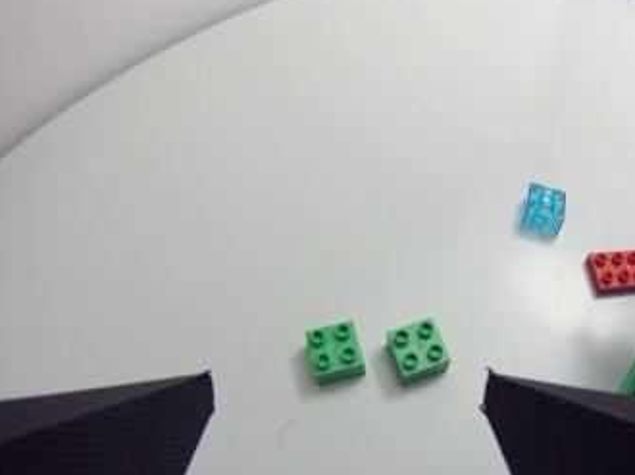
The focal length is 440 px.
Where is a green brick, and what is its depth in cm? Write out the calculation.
Position in the image: (414, 341)
Endpoints: (392, 359), (441, 342)
Apparent size = √((441 - 392)² + (359 - 342)²) = 52 px
Physical size ≈ 3.1 cm
Distance from the camera = focal length × physical size / apparent size = 440 × 3.1 / 52 = 26.2 cm
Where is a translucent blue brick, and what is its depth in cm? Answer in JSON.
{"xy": [547, 199], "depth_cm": 31.3}
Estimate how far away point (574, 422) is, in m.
0.068
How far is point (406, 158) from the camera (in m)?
0.373
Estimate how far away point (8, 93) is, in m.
0.434
